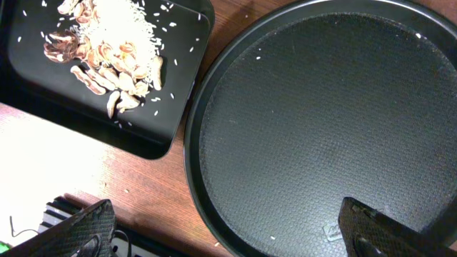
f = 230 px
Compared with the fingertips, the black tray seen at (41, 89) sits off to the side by 9.7 inches left.
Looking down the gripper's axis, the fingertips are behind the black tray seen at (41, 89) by 8.7 inches.
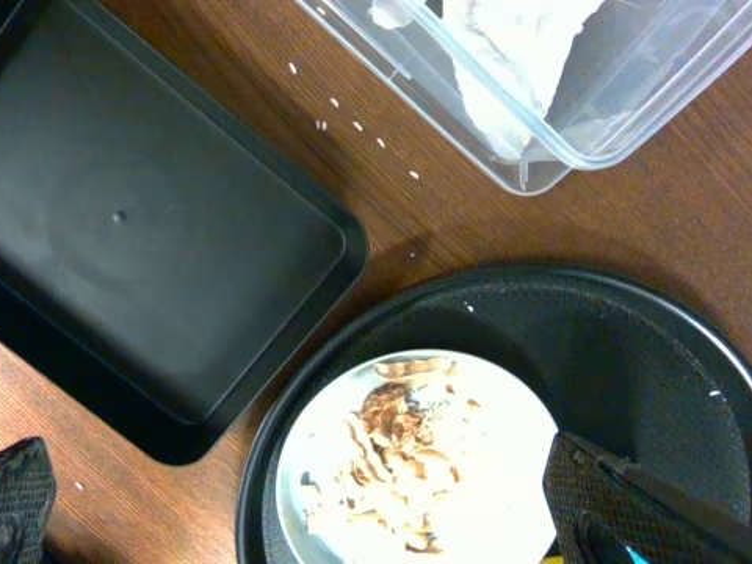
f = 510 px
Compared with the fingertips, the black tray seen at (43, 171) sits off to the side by 6.5 inches left.
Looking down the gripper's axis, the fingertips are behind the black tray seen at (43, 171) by 9.8 inches.
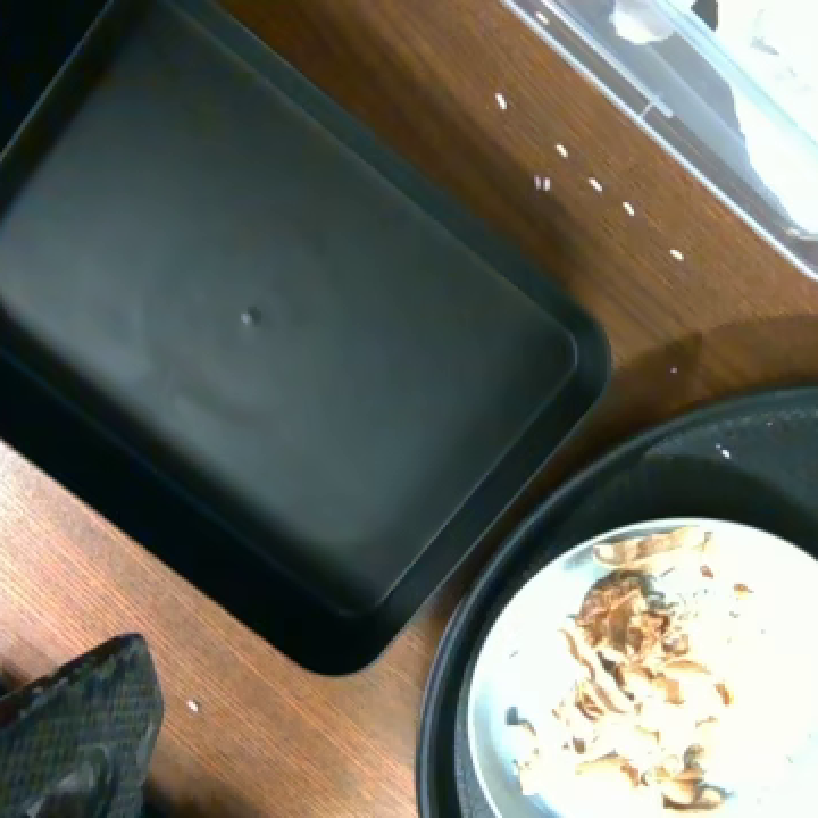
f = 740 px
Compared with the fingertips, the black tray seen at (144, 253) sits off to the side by 6.5 inches left.
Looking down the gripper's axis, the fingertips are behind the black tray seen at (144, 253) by 9.8 inches.
